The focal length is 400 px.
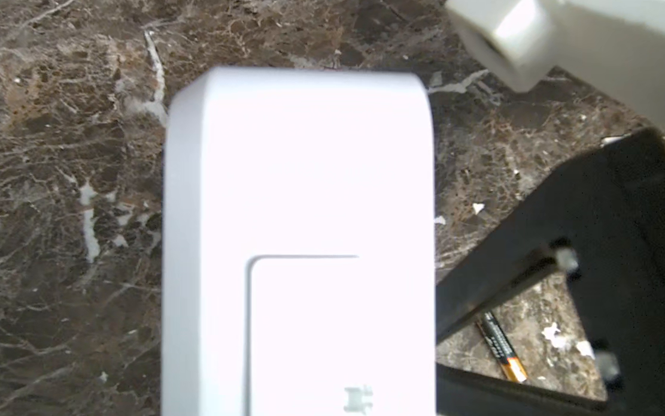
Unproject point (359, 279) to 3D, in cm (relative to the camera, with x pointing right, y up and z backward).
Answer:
(0.4, -1.1, -6.5)

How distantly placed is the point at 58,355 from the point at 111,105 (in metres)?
0.125

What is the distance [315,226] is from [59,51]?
0.228m

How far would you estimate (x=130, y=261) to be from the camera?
192 millimetres

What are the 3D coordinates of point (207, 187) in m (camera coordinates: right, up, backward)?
(-0.020, 0.003, -0.063)

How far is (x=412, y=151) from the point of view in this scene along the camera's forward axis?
0.228 feet

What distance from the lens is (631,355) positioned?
87 mm

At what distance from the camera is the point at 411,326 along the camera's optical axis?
0.066 meters

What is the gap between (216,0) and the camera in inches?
9.98

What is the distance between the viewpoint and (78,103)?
0.686 feet

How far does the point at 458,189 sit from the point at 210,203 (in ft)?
0.726

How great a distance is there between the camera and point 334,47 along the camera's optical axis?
0.268 meters

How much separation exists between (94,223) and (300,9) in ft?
0.582

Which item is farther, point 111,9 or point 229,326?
point 111,9

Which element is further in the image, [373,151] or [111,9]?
[111,9]

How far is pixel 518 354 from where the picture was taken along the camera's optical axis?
239 mm

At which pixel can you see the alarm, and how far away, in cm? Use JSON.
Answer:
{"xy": [298, 279], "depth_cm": 6.3}

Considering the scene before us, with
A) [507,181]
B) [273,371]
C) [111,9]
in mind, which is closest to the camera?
[273,371]
